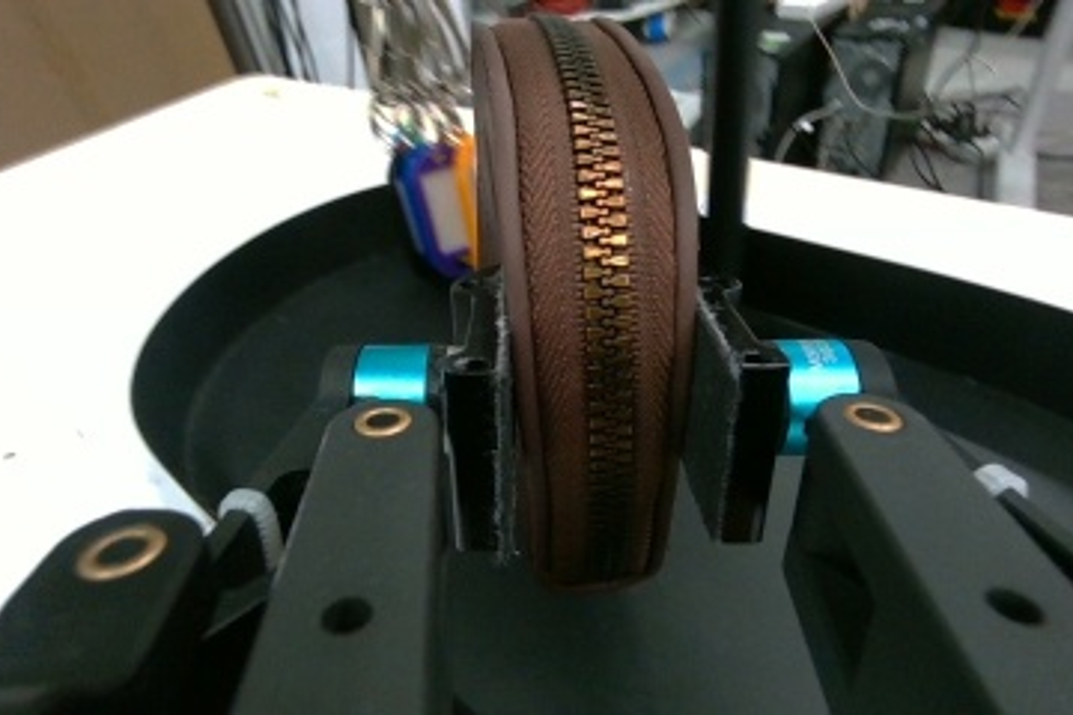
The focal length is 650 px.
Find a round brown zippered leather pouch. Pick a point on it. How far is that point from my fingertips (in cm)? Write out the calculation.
Where the fingertips would meet: at (590, 394), depth ≈ 11.2 cm
Round brown zippered leather pouch: at (585, 171), depth ≈ 9.0 cm
Ahead = object depth - fingertip depth = 9.0 - 11.2 = -2.2 cm
Right of the fingertips ≈ -0.2 cm
Down from the fingertips ≈ -3.2 cm
Total distance = √(ahead² + right² + down²) = √((-2.2)² + (-0.2)² + (-3.2)²) = 3.9 cm
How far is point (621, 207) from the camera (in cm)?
9.0
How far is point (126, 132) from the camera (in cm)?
45.1
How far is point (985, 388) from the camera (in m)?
0.167
